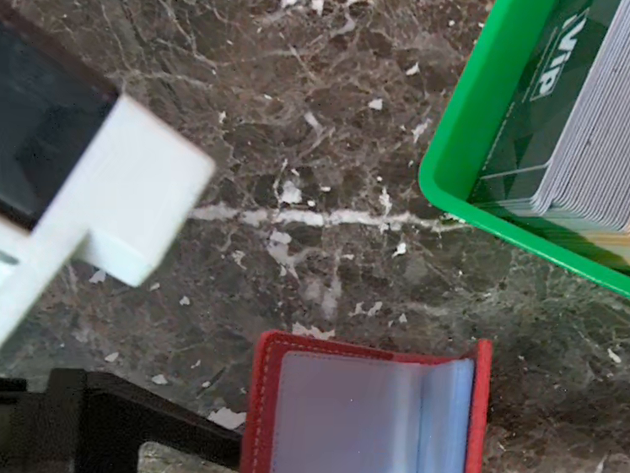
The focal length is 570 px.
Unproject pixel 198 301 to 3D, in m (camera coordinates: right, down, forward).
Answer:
(-0.048, 0.028, 0.269)

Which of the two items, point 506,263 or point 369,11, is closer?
point 506,263

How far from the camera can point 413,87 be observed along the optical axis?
0.827 ft

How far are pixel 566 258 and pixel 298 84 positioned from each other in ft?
0.488

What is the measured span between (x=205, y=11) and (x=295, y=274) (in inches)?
4.96

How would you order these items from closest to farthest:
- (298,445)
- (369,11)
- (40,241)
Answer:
(40,241) → (298,445) → (369,11)

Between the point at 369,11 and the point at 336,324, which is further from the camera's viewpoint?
the point at 369,11

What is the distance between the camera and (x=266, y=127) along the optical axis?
0.908 ft

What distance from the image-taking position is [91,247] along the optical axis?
12.1 cm

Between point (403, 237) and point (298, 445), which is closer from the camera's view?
point (298, 445)

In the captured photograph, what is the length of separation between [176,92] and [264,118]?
0.152 ft

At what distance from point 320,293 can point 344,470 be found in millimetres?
84

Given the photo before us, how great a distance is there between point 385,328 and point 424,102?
3.55 inches

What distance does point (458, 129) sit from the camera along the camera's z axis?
200 millimetres

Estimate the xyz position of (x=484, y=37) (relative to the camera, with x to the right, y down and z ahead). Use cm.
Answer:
(5.9, -6.3, 20.0)

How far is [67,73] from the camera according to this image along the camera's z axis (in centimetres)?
12.1

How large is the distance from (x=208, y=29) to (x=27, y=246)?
20.4cm

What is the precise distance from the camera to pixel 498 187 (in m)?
0.199

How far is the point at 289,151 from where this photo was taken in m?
0.269

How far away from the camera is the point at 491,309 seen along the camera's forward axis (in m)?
0.214

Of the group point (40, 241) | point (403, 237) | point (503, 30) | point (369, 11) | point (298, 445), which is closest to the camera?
point (40, 241)

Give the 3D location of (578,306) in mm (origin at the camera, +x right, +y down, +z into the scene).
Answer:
(100, 23, 200)

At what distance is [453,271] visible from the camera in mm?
225
